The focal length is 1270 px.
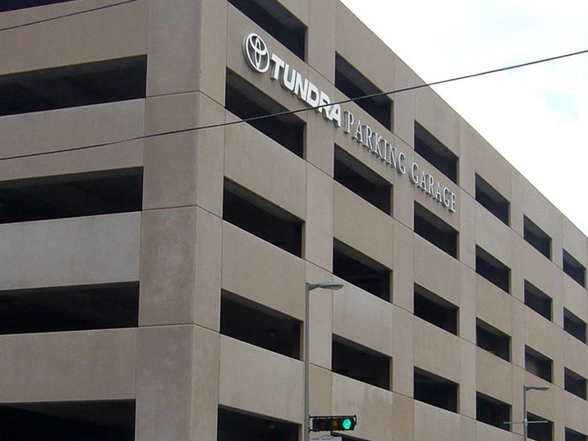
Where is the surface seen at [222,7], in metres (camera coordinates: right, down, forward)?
(-2.19, -6.46, 38.87)

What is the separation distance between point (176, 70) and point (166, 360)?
8.58 metres

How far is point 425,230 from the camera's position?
57.1m

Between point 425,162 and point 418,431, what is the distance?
11.4 meters

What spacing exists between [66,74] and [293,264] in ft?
31.2

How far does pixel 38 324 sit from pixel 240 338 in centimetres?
764

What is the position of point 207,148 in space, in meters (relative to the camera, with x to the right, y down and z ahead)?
(-2.53, -2.10, 37.11)

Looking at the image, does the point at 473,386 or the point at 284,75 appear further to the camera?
the point at 473,386

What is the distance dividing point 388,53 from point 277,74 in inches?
450

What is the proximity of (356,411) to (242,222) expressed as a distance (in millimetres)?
7912

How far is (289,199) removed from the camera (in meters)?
41.9

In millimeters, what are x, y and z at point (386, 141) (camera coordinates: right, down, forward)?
(3595, -3064, 49775)

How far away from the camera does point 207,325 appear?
36.2m

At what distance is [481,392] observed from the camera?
193 ft

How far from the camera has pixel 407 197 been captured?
5132 centimetres

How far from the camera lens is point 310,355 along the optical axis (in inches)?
1630

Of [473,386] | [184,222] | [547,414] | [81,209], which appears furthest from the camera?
[547,414]

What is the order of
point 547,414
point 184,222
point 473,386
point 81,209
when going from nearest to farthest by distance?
1. point 184,222
2. point 81,209
3. point 473,386
4. point 547,414

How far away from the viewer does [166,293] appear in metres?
35.9

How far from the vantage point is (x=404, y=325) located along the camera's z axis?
49845 mm

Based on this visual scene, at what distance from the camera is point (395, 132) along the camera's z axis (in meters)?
51.1
